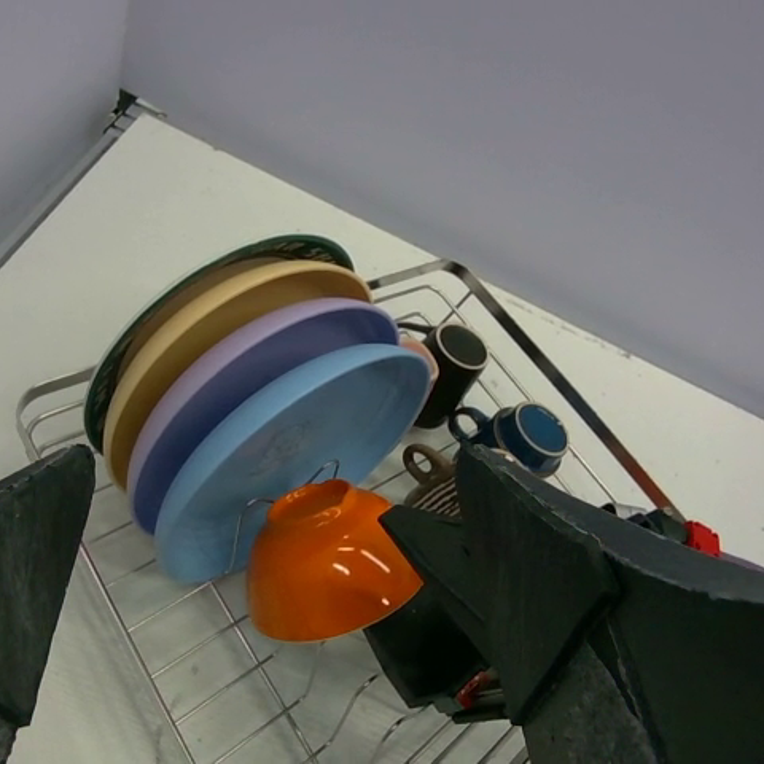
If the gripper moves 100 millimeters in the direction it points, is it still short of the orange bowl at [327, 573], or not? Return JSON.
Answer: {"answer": false}
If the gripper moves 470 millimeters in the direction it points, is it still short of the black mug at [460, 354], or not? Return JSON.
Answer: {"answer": false}
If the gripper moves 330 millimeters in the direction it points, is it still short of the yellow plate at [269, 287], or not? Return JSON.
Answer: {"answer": false}
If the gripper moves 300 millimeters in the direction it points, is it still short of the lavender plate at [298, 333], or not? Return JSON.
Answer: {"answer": false}
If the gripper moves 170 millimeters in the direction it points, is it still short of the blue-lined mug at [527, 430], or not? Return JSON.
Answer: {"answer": true}
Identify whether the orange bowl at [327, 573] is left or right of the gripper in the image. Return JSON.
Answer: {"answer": "right"}
